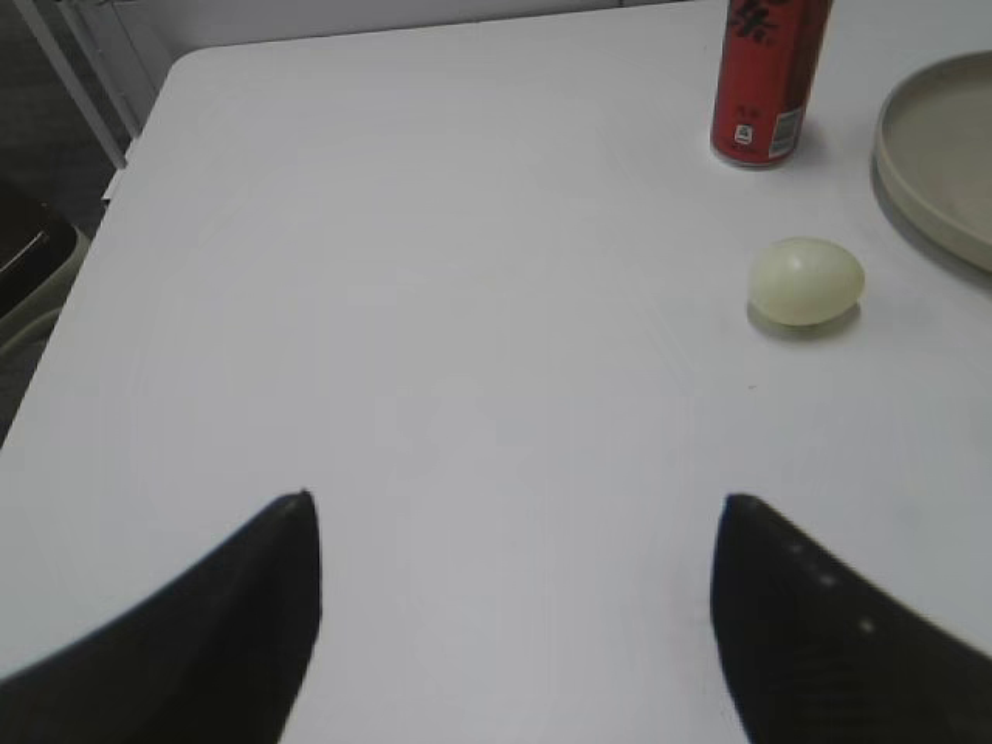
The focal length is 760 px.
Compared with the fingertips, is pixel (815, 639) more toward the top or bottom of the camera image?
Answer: bottom
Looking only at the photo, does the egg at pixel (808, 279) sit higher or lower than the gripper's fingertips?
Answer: higher
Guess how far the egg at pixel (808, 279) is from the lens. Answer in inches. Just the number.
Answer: 15.1
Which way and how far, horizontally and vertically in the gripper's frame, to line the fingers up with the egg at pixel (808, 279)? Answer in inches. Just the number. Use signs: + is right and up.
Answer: [+5.9, -1.1]
